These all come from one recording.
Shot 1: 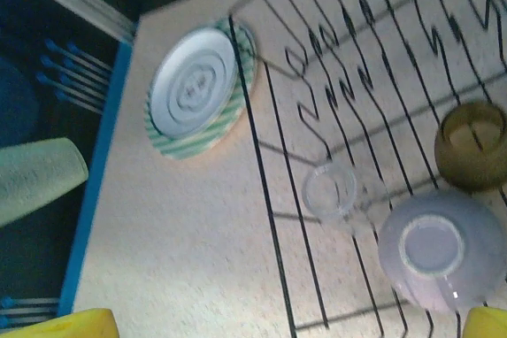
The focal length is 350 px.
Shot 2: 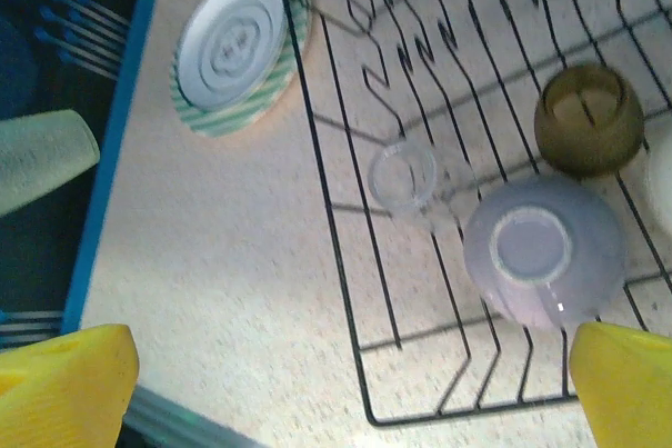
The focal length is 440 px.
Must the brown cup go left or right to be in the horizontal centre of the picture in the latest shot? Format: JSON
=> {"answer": "left"}
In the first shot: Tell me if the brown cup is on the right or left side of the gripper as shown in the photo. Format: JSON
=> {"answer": "right"}
